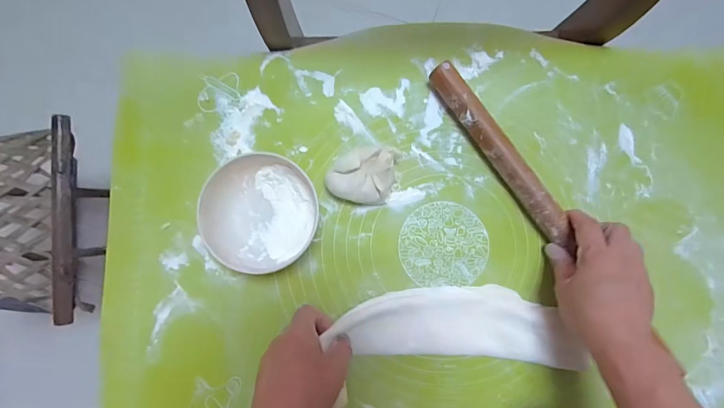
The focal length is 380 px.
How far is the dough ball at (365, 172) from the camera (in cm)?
38.4
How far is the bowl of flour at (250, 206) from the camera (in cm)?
37.2
